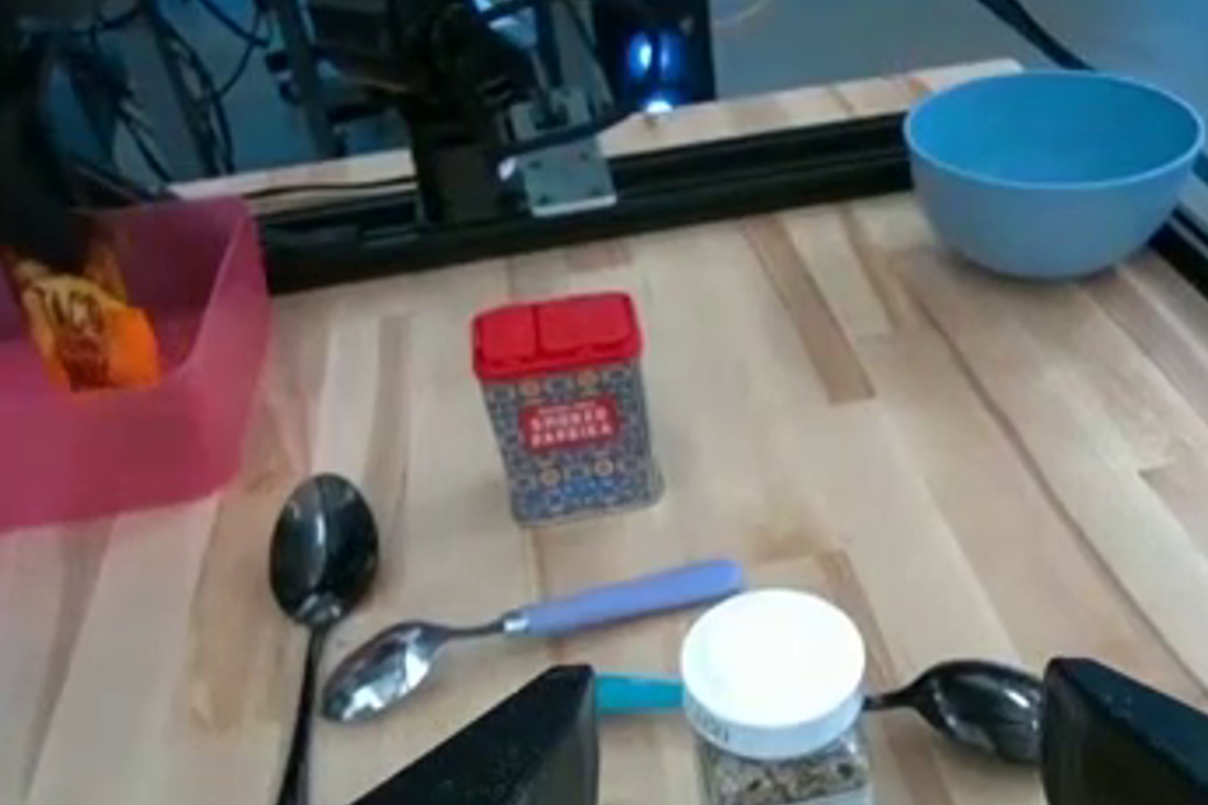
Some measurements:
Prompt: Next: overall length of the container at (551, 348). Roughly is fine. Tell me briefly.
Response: Somewhere around 4 in.

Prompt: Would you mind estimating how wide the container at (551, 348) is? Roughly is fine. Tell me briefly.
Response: Around 2 in, I'd say.

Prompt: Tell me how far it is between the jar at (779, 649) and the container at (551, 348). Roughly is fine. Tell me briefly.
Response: Best guess: 8 in.

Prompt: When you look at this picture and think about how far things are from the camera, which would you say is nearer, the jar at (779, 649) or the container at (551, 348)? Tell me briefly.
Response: The jar.

